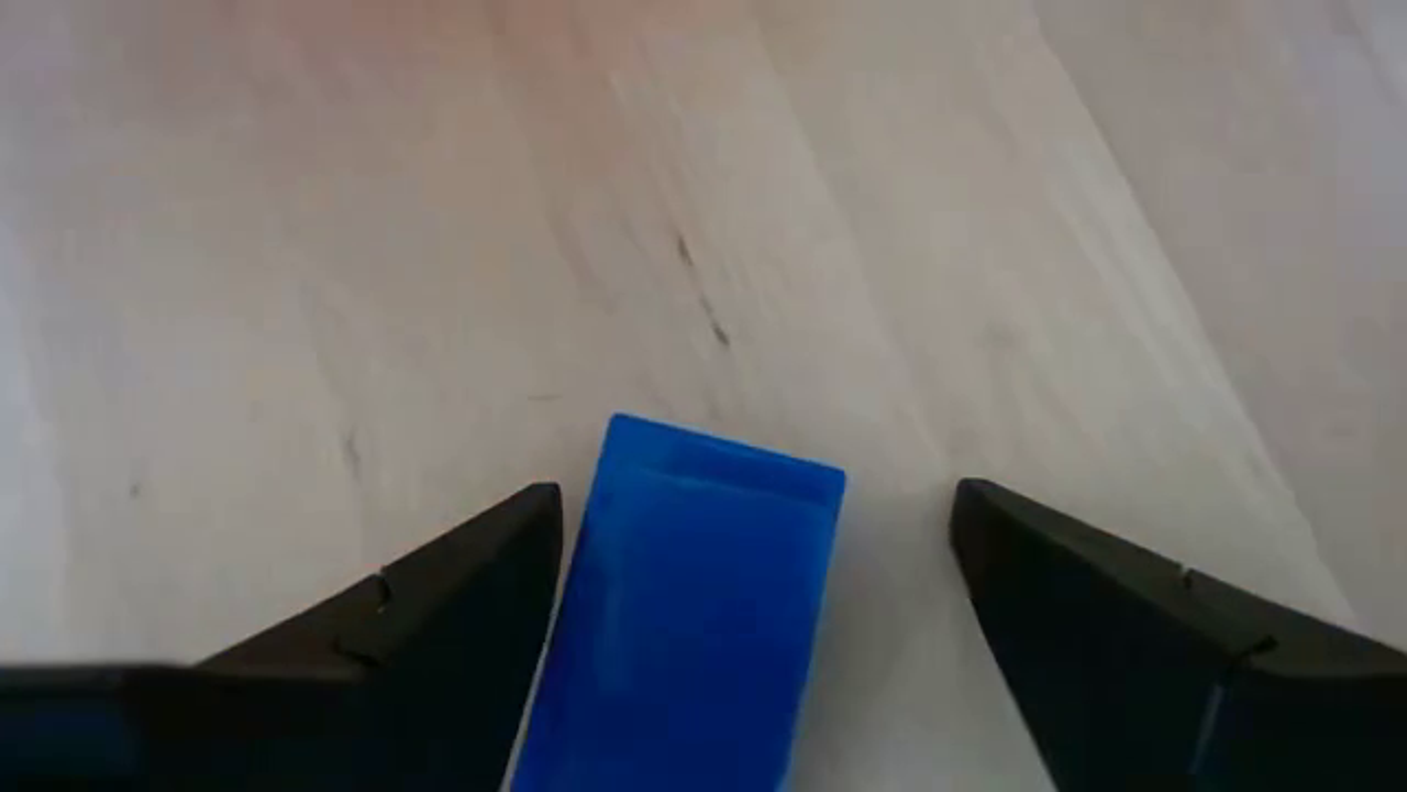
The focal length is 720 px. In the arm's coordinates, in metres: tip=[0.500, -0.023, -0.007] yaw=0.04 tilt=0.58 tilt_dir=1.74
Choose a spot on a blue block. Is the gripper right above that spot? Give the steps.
Blue block: at (671, 685)
Where the gripper would land: (769, 512)
Gap right in the picture ~ -0.013 m
Gap up in the picture ~ -0.023 m
Picture right, in the arm's axes = (cos(yaw), sin(yaw)) = (cos(0.04), sin(0.04)) = (0.999, 0.040)
Picture up, in the arm's axes = (-sin(yaw), cos(yaw)) = (-0.040, 0.999)
Move = gap right * picture right + gap up * picture up = -0.013 * (0.999, 0.040) + (-0.023) * (-0.040, 0.999) = (-0.012, -0.023) m
Goal = tip + move = (0.500, -0.023) + (-0.012, -0.023) = (0.488, -0.046) m
Length of the move = sqrt((-0.012)**2 + (-0.023)**2) = 0.026 m
Lined up (within 0.02 m)? 0.026 >= 0.02, so no
